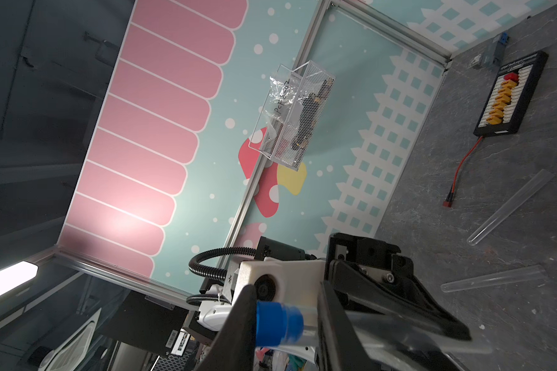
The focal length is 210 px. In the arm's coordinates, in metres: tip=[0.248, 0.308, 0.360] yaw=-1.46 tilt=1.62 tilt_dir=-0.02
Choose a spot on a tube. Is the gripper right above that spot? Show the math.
Tube: pixel (519, 197)
Spot straight below the gripper: right of the image
Offset right in the image: about 0.093 m, after correcting for the viewing angle (in raw pixels, the point is left of the landing spot)
Offset up in the image: about 0.235 m
Image right, in the arm's axes = (cos(yaw), sin(yaw)) = (cos(-1.46), sin(-1.46)) = (0.111, -0.994)
Image up, in the arm's axes = (-sin(yaw), cos(yaw)) = (0.994, 0.111)
Move = offset right * image right + offset up * image up = 0.093 * (0.111, -0.994) + 0.235 * (0.994, 0.111) = (0.244, -0.066) m
Target = tip + move = (0.248, 0.308) + (0.244, -0.066) = (0.492, 0.242) m
Distance to move = sqrt(0.244^2 + (-0.066)^2) = 0.253 m
Lined up (within 0.02 m)? 0.253 >= 0.02, so no
